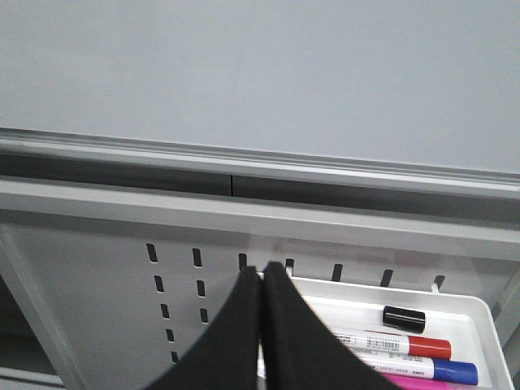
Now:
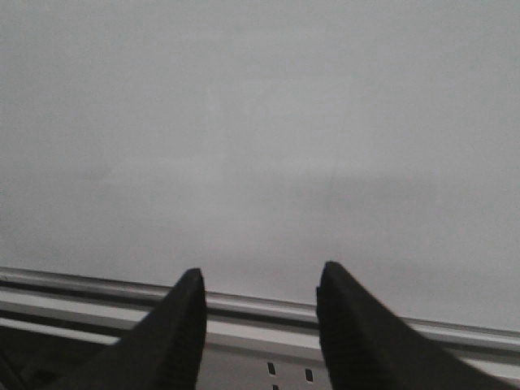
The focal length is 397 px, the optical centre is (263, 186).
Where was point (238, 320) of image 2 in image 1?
[105, 178]
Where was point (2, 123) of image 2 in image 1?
out of view
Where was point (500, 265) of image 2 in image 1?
[418, 71]
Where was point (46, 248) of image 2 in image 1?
out of view
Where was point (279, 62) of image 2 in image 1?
out of view
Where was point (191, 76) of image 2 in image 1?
out of view
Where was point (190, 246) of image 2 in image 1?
[28, 50]
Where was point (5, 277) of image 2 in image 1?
out of view
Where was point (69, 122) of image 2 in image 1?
out of view
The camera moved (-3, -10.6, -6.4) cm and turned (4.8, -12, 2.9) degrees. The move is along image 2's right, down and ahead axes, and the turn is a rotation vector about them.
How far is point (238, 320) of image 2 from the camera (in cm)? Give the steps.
Same point in image 1: (105, 178)
Lens distortion: small
With the camera's turn undone = (105, 178) rotated by (-4.8, 12, -2.9) degrees = (195, 216)
Parallax in y = 216 - 320 = -104 px
Pixels from centre = 216 - 186 = 30 px
Depth = (focal length * move down - pixels from centre * move ahead) / parallax = (397 * (-10.6) - 30 * (-6.4)) / (-104) = (-4208.2 - (-192)) / (-104) = -4016.2 / (-104) = 38.6 cm
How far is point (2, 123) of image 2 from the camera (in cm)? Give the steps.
Same point in image 1: out of view, so can't triangulate
Depth: about 31.4 cm
